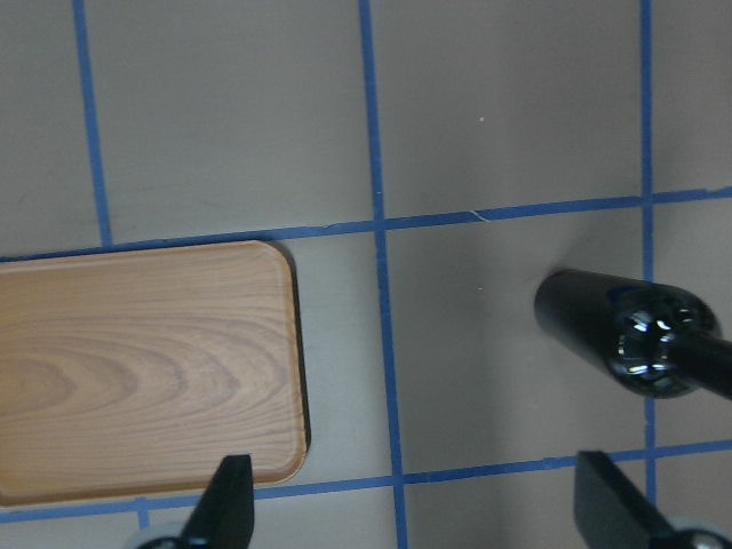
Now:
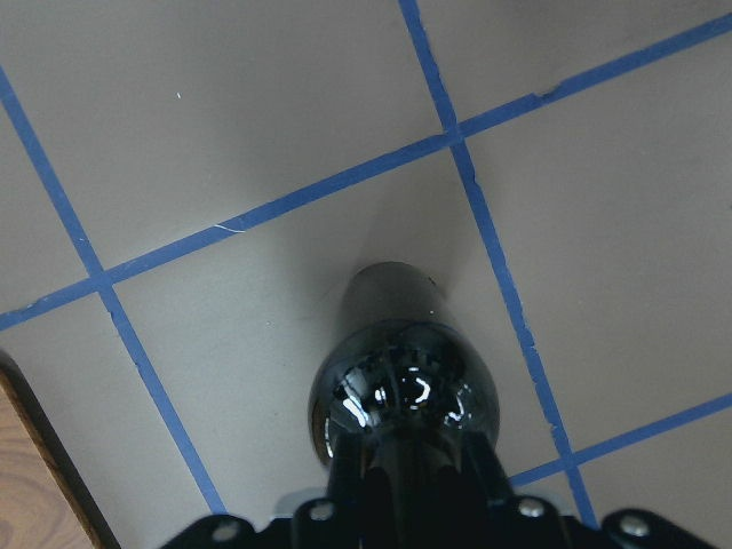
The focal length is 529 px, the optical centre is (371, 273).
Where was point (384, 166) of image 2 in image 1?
[596, 206]
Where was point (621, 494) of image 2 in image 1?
[680, 490]
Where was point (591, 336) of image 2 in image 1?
hidden
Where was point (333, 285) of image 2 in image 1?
[534, 276]
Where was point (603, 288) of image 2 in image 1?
hidden
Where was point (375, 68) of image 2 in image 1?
[611, 142]
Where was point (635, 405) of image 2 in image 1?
[709, 425]
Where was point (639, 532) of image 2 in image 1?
on the gripper
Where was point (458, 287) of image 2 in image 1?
hidden
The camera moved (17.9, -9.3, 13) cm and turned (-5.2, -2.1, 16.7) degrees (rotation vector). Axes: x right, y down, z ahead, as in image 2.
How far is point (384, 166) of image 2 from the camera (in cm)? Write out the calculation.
Same point in image 1: (596, 206)
Lens distortion: small
Corrected for the turn = (596, 206) rotated by (5.2, 2.1, -16.7) degrees = (587, 88)
Shift in x = 587 − 384 = 203 px
Pixels from centre = 587 − 371 = 216 px
Depth = (focal length × move right − pixels from centre × move ahead) / shift = (529 × 17.9 − 216 × 13) / 203 = (9469.1 − 2808) / 203 = 6661.1 / 203 = 32.8 cm
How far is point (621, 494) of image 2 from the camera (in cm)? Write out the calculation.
Same point in image 1: (680, 490)
Lens distortion: small
Corrected for the turn = (680, 490) rotated by (5.2, 2.1, -16.7) degrees = (741, 342)
Shift in y = 342 − 494 = -152 px
Pixels from centre = 342 − 273 = 69 px
Depth = (focal length × move down − pixels from centre × move ahead) / shift = (529 × (-9.3) − 69 × 13) / (-152) = (-4919.7 − 897) / (-152) = -5816.7 / (-152) = 38.3 cm
